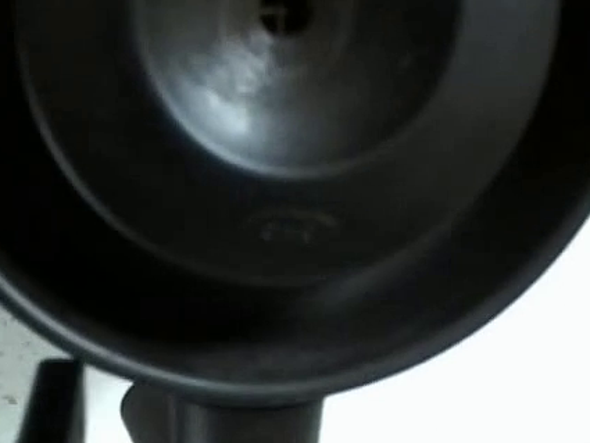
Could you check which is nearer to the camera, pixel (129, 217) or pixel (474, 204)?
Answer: pixel (129, 217)
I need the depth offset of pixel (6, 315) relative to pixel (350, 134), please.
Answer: roughly 0.167 m
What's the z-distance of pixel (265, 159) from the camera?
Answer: roughly 0.163 m
